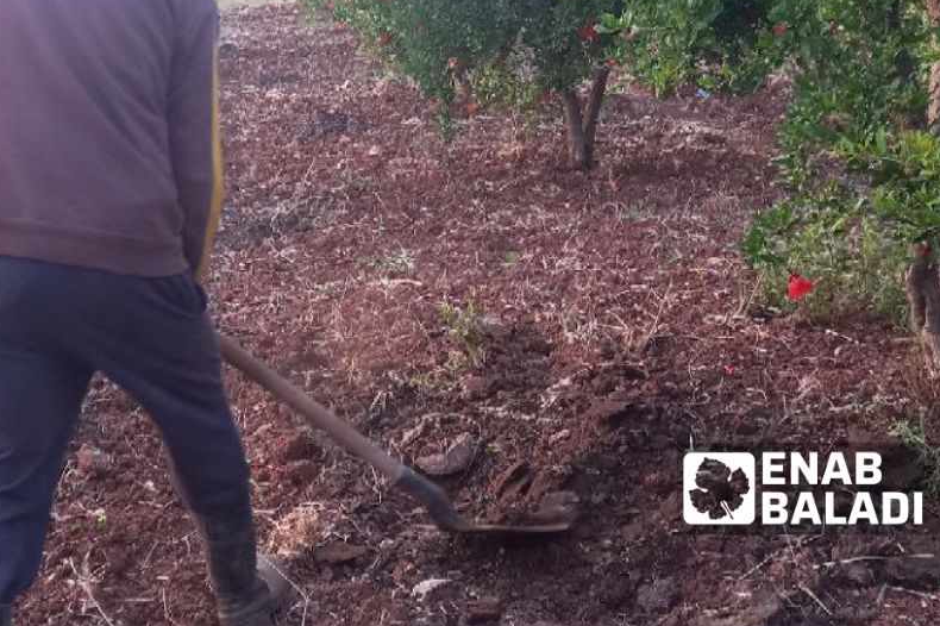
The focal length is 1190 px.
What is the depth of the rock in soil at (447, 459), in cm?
345.5
